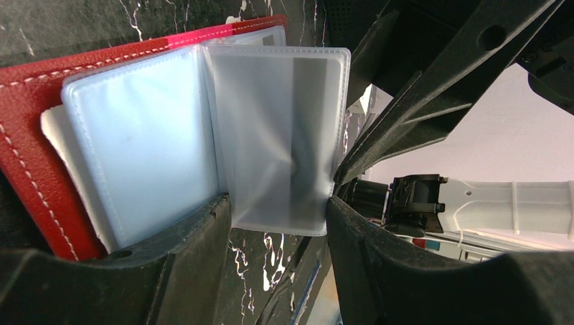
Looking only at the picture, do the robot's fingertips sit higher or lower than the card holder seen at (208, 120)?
In the picture, the robot's fingertips appear lower than the card holder seen at (208, 120).
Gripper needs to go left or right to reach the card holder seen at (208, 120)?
Left for the card holder seen at (208, 120).
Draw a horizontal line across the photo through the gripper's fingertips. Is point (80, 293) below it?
Yes.
